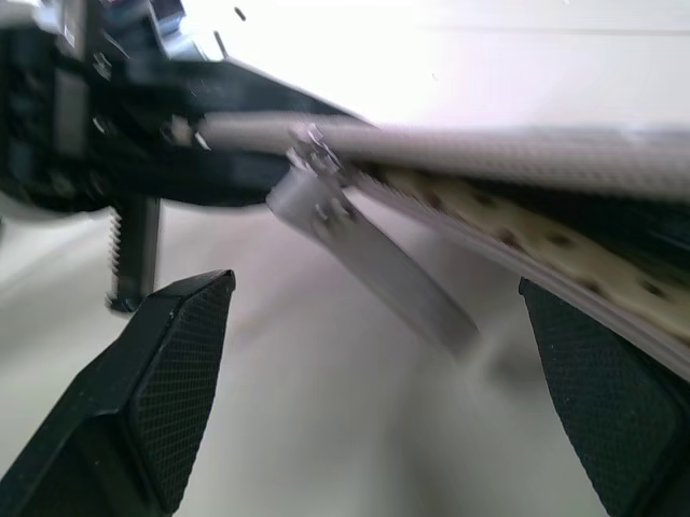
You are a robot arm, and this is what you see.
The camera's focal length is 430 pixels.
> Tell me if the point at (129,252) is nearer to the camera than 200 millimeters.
yes
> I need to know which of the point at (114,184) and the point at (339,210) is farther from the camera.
point at (114,184)
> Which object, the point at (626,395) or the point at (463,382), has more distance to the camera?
point at (463,382)
